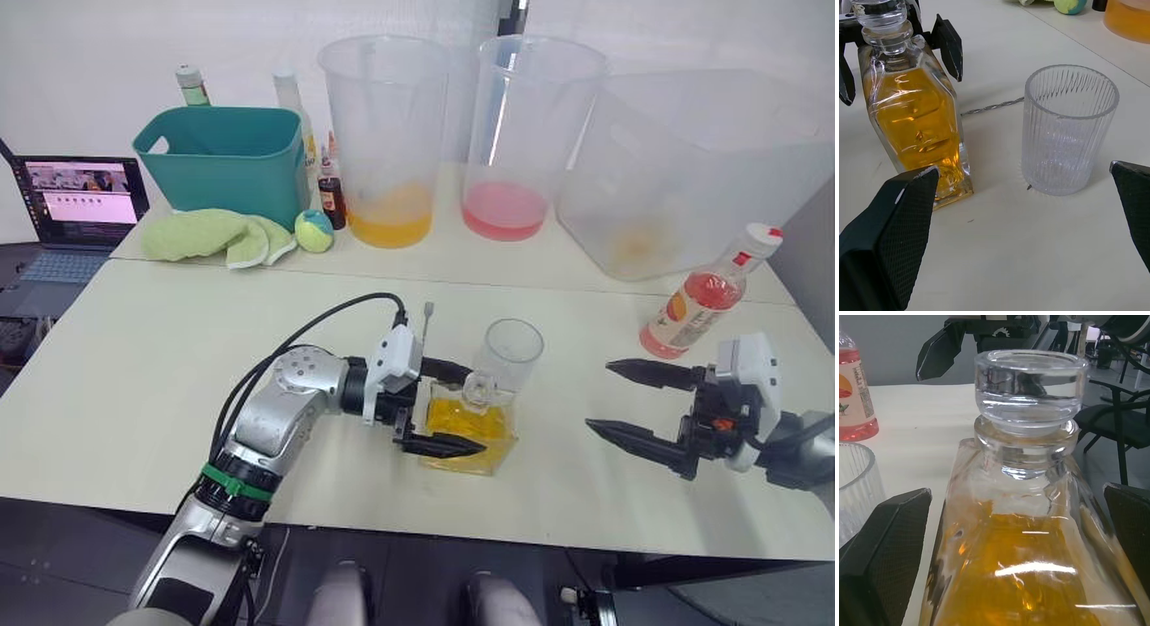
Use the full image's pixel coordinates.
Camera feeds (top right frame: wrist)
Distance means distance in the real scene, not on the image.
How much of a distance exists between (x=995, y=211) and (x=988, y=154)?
6.6 centimetres

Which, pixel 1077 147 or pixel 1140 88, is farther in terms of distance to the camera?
pixel 1140 88

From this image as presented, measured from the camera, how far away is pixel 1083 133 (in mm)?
168

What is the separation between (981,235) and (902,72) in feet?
0.438

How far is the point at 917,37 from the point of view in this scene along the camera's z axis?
176 millimetres

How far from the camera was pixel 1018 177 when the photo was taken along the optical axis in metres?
0.243

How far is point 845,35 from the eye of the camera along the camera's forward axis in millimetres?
197

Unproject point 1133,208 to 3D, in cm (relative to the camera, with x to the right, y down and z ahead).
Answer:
(4.9, 1.8, 8.7)

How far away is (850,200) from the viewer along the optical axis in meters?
0.231

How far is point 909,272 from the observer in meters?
0.073

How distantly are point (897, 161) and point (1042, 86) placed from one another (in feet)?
0.410

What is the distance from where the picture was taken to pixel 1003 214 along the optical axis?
0.218 m

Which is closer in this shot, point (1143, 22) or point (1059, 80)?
point (1059, 80)

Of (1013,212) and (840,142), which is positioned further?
(840,142)

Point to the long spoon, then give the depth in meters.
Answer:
(992, 107), 0.313 meters

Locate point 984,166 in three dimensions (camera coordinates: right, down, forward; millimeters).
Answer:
(-10, 11, 254)

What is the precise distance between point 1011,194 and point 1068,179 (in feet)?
0.175

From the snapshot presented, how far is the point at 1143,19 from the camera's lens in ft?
1.285
